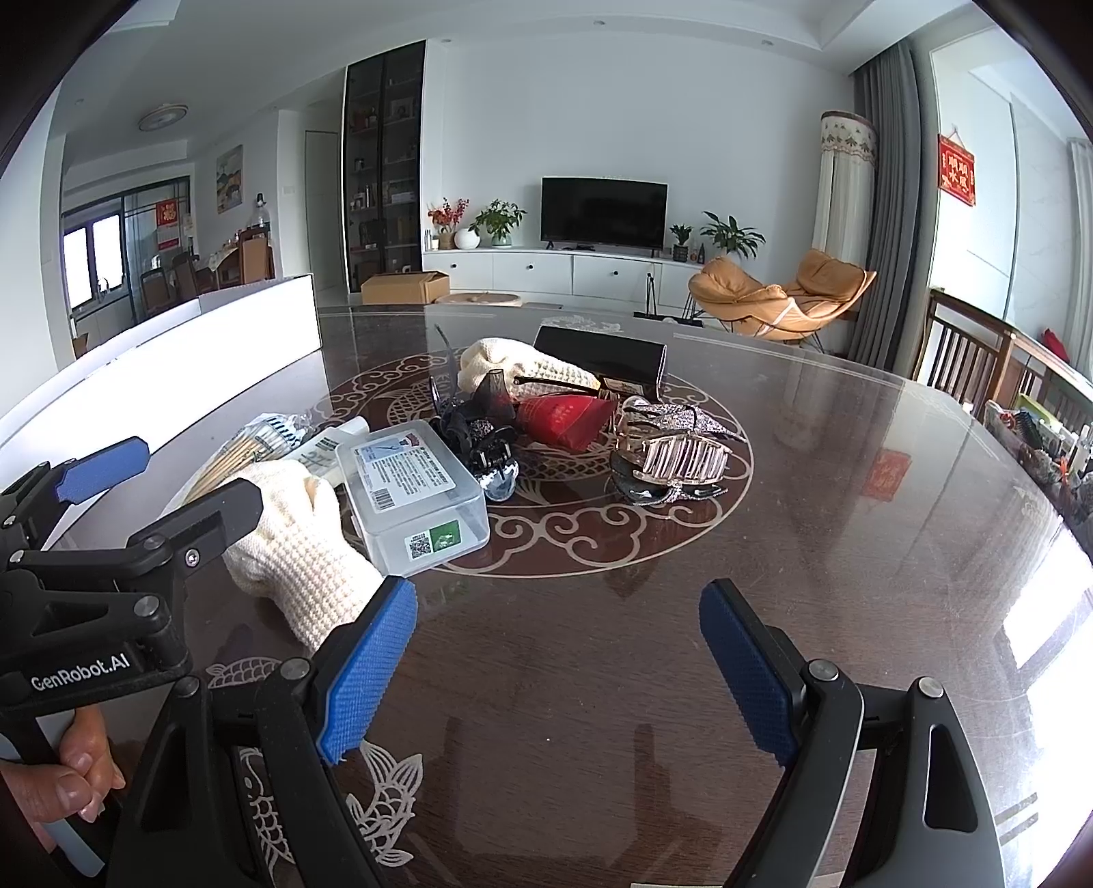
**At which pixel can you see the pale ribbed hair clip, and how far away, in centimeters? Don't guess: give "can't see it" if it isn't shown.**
(684, 461), 21.4 cm

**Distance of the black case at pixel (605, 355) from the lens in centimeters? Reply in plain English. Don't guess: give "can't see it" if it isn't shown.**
In camera coordinates, the black case at pixel (605, 355) has a depth of 31.1 cm.

